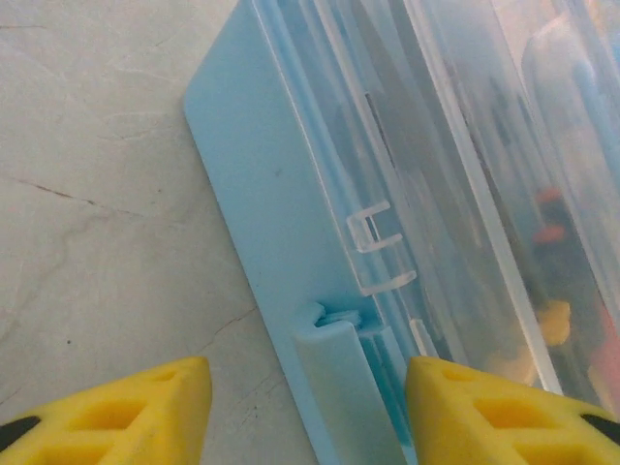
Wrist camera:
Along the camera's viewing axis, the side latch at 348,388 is 94 millimetres out.
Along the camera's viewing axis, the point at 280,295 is 135 millimetres out.
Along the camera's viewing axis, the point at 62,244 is 120 millimetres out.
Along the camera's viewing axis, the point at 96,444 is 57 millimetres out.
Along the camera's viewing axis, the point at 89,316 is 119 millimetres out.
